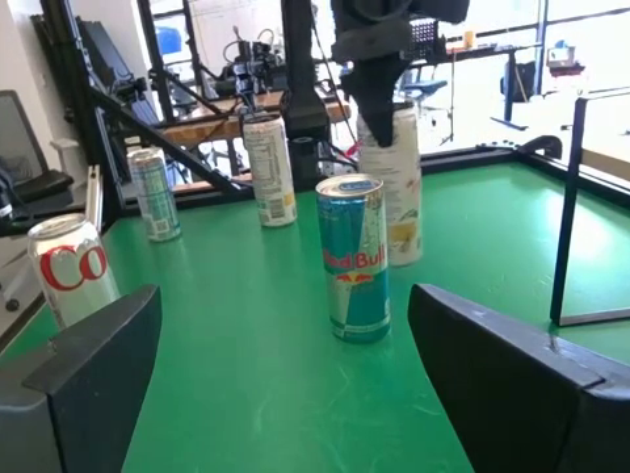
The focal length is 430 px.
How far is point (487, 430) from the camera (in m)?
0.078
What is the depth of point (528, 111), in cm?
343.1
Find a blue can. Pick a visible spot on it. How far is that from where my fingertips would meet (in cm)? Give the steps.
Where the fingertips would meet: pixel (296, 308), depth ≈ 10.9 cm
Blue can: pixel (352, 258), depth ≈ 33.1 cm
Forward = object depth − fingertip depth = 33.1 − 10.9 = 22.2 cm
Right of the fingertips ≈ 6.5 cm
Down from the fingertips ≈ -0.1 cm
Distance = √(forward² + right² + down²) = √(22.2² + 6.5² + (-0.1)²) = 23.1 cm
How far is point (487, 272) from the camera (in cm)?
44.4
